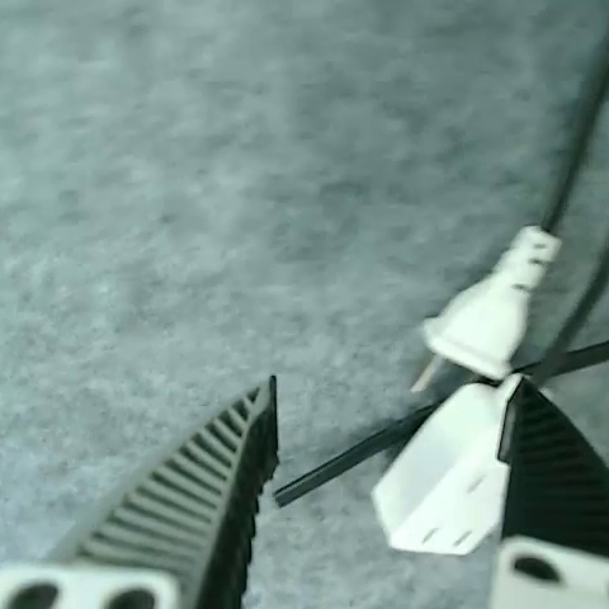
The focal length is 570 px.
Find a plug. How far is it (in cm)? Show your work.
Pixel: (478, 330)
Endpoints: (452, 300), (524, 328)
Size in pixels = √((524 - 452)² + (328 - 300)²) = 77 px
Actual size ≈ 2.1 cm
Depth = focal length · actual size / size in pixels = 570 · 2.1 / 77 = 15.5 cm
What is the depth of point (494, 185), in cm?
15.1
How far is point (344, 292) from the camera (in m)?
0.16
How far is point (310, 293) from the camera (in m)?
0.16
